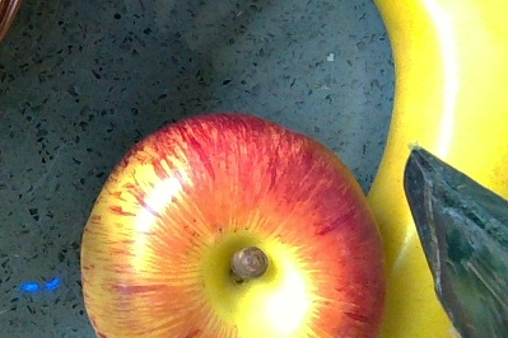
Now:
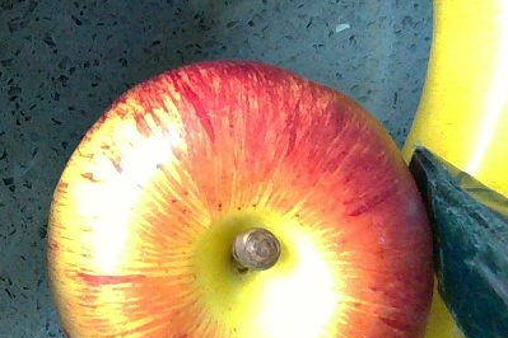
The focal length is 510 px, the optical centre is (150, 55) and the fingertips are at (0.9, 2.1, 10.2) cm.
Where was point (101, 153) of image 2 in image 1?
[126, 191]
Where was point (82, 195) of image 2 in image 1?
[113, 224]
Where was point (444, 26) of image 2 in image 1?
[404, 90]
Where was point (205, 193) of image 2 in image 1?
[209, 219]
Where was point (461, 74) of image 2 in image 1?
[414, 132]
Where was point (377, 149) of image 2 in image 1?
[338, 182]
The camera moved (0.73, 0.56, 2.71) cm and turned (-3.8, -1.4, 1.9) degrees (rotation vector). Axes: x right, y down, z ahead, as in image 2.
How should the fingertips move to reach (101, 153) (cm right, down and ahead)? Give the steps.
In image 1: (126, 191)
Lens distortion: small
With the camera's turn undone = (126, 191) rotated by (3.8, 1.4, -1.9) degrees = (143, 156)
Shift in x = 143 − 101 = 42 px
Pixels from centre = 143 − 150 = -7 px
Depth = (focal length × move right − pixels from centre × move ahead) / shift = (510 × 0.73 − (-7) × 2.71) / 42 = (372.3 − (-18.97)) / 42 = 391.27 / 42 = 9.3 cm
Right of the camera = (x − centre x) × depth / focal length = (101 − 150) × 9.3 / 510 = -0.9 cm
Down from the camera = (y − centre y) × depth / focal length = (153 − 55) × 9.3 / 510 = 1.8 cm
Offset = (right, down, depth) − fingertips = (-0.9, 1.8, 9.3) − (0.9, 2.1, 10.2) = (-1.8, -0.3, -0.9) cm
Between the fingers? yes
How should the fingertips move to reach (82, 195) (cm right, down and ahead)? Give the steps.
In image 1: (113, 224)
Lens distortion: small
With the camera's turn undone = (113, 224) rotated by (3.8, 1.4, -1.9) degrees = (131, 188)
Shift in x = 131 − 82 = 49 px
Pixels from centre = 131 − 150 = -19 px
Depth = (focal length × move right − pixels from centre × move ahead) / shift = (510 × 0.73 − (-19) × 2.71) / 49 = (372.3 − (-51.49)) / 49 = 423.79 / 49 = 8.6 cm
Right of the camera = (x − centre x) × depth / focal length = (82 − 150) × 8.6 / 510 = -1.1 cm
Down from the camera = (y − centre y) × depth / focal length = (195 − 55) × 8.6 / 510 = 2.4 cm
Offset = (right, down, depth) − fingertips = (-1.1, 2.4, 8.6) − (0.9, 2.1, 10.2) = (-2.0, 0.3, -1.6) cm
Between the fingers? maybe
